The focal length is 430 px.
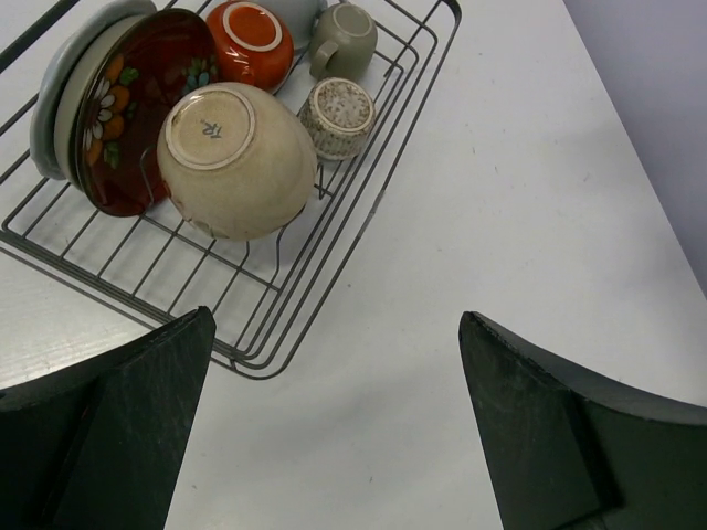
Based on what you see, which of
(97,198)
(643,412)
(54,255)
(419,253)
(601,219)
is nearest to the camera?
(643,412)

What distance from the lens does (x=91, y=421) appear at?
82 mm

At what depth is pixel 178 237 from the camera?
0.38 m

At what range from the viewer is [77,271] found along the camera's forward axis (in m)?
0.35

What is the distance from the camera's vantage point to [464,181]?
20.04 inches

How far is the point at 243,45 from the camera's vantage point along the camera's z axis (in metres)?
0.36

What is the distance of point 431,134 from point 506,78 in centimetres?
16.6

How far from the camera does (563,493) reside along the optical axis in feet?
0.25

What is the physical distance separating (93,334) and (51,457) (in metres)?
0.31

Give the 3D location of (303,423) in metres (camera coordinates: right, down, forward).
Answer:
(-0.043, 0.136, 0.378)

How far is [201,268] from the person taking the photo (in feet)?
1.25

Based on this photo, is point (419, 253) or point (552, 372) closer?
point (552, 372)

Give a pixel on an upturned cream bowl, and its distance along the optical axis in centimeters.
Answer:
(239, 159), 27.5 centimeters

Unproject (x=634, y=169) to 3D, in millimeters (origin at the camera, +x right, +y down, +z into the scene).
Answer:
(411, -143, 622)

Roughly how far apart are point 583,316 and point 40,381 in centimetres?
54.9

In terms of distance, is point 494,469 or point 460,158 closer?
point 494,469

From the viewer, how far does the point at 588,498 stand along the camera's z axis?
0.07 metres

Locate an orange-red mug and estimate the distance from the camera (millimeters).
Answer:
(252, 42), 368 millimeters

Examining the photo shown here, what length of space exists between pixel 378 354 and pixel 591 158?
0.43 meters

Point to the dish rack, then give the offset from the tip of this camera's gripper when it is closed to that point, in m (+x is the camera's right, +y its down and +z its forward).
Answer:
(313, 284), offset (-0.031, -0.002, 0.265)
